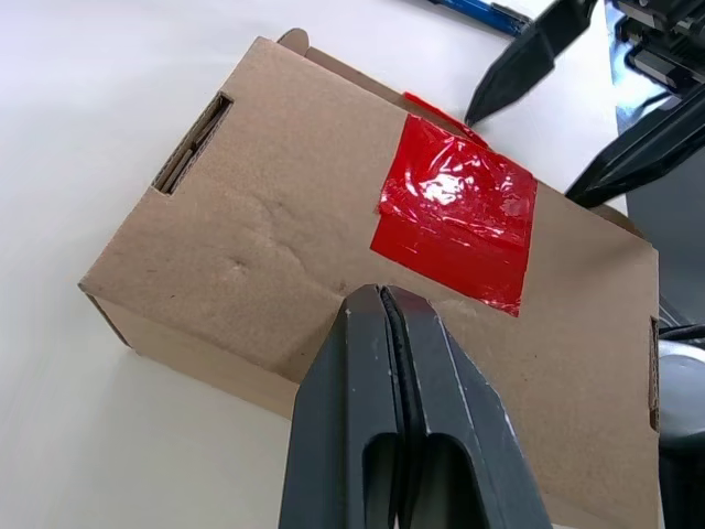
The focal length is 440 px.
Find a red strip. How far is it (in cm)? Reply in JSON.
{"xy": [456, 203], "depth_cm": 12.0}
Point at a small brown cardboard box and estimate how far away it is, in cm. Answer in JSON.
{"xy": [224, 278], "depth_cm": 9.4}
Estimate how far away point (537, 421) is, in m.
0.104
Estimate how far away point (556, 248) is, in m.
0.127
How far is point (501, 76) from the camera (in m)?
0.207
